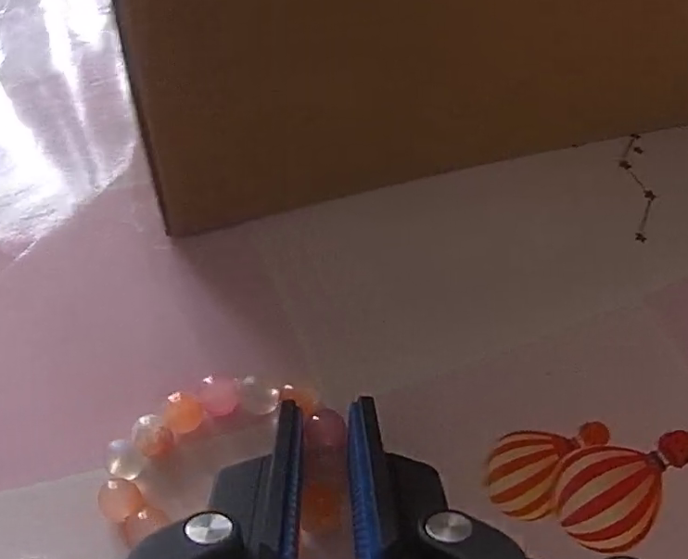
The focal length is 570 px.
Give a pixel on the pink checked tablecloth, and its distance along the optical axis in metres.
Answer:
(38, 345), 0.143 metres

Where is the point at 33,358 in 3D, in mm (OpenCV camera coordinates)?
(-86, 22, 141)

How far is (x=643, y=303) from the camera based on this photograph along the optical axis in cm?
16.2

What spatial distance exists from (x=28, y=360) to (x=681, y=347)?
7.55 inches

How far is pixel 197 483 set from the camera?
11.8 cm

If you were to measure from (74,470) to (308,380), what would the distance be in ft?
0.21

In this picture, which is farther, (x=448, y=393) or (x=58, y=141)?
(x=58, y=141)

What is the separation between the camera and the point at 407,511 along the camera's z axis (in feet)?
0.28

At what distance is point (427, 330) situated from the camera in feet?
0.50

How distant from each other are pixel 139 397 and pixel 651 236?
17.2 centimetres

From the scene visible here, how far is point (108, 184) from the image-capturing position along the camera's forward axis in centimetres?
18.3

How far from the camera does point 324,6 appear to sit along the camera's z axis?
0.12 m

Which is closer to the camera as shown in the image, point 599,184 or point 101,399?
point 101,399

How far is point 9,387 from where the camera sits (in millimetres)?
135

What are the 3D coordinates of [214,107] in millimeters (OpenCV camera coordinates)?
(-32, -43, 136)

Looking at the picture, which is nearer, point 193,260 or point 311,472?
point 311,472

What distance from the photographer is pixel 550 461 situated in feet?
0.43

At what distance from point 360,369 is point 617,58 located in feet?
0.46
